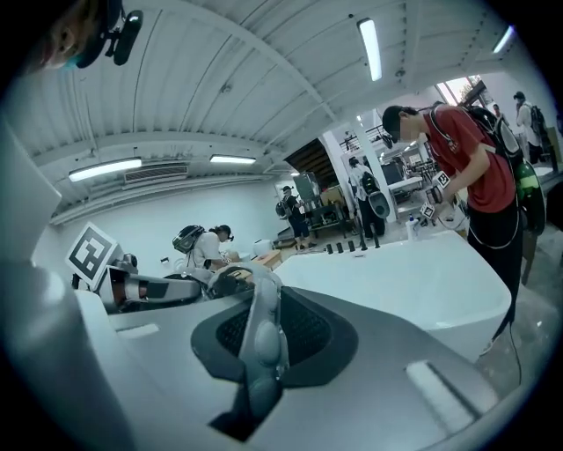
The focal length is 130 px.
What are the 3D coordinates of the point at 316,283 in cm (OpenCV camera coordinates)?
(34.8, 58.0, 120.6)

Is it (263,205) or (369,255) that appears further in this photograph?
(263,205)

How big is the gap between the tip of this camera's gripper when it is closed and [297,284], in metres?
1.267

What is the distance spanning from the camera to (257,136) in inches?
101.45

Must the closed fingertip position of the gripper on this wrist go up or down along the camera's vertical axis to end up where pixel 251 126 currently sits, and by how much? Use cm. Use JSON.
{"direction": "up", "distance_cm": 193.7}

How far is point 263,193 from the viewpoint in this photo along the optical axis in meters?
4.744

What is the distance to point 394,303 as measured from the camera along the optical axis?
73.7 cm

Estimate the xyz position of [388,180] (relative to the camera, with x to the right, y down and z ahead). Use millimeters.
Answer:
(2498, -1012, 2489)

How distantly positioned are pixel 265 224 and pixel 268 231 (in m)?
0.276

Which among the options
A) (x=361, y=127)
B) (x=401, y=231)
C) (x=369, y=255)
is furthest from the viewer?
(x=361, y=127)

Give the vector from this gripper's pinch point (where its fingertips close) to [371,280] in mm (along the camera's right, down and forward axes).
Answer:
(706, 383, 747)

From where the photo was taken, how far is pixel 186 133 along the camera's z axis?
1603 millimetres

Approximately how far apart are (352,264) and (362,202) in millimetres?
1634

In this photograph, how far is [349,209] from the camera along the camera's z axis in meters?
3.116

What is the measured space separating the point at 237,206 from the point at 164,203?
1.973m

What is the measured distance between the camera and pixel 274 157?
3763 mm

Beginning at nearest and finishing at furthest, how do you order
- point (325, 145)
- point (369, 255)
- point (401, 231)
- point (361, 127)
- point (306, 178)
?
point (369, 255) → point (401, 231) → point (361, 127) → point (325, 145) → point (306, 178)

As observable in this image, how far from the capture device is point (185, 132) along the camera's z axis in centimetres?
157.8

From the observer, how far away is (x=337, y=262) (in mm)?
1032

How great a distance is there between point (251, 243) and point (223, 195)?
163.5cm

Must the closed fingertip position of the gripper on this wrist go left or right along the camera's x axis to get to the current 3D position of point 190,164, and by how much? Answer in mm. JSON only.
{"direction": "left", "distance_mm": 2015}

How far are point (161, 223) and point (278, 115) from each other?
330.9 cm

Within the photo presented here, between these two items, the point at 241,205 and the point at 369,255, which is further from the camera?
the point at 241,205

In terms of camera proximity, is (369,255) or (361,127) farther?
(361,127)

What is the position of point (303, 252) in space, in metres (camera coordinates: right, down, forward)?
(0.527, 0.672, 3.042)

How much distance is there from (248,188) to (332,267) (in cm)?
390.1

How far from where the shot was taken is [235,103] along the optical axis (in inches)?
59.68
